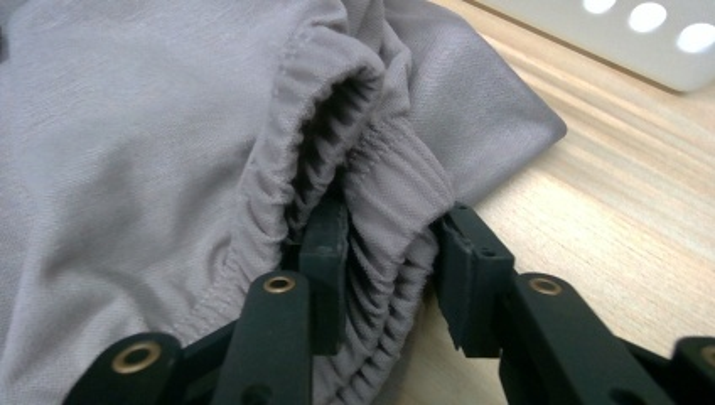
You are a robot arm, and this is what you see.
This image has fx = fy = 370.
What distance separates point (221,58) from the camera? No need to be exact. 0.13 metres.
Which object, point (228,186) or point (361,238), has more distance to the camera? Point (228,186).
Is distance camera to point (466,328) smaller than 0.1 metres? Yes.
